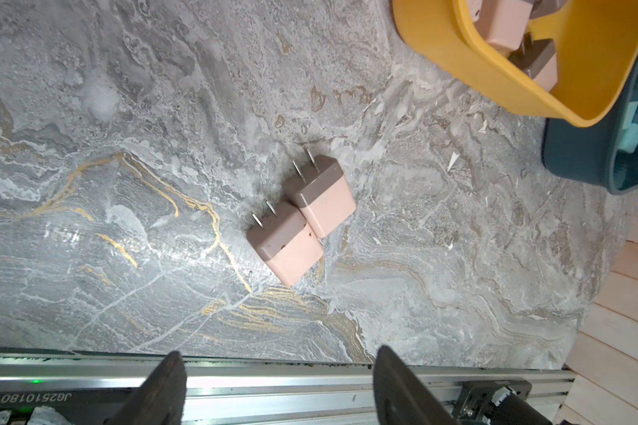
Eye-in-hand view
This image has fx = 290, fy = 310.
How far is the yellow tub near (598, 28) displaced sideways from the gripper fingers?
Right: 0.289 m.
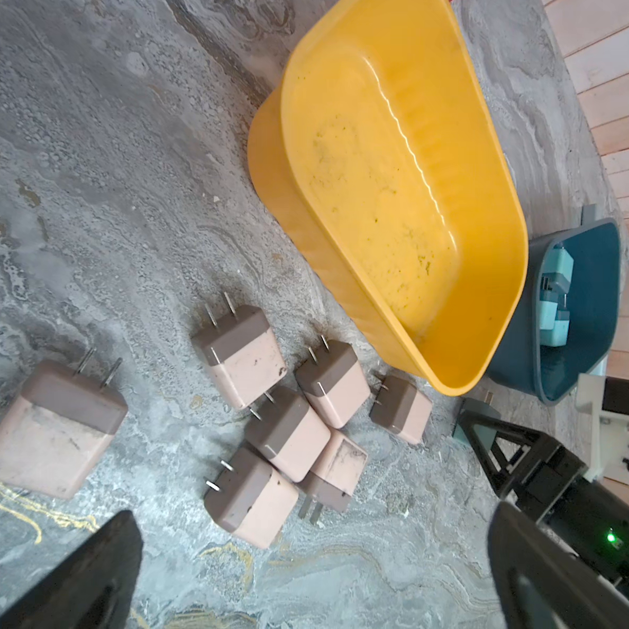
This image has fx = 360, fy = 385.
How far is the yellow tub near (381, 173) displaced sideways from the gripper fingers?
Right: 0.053 m.
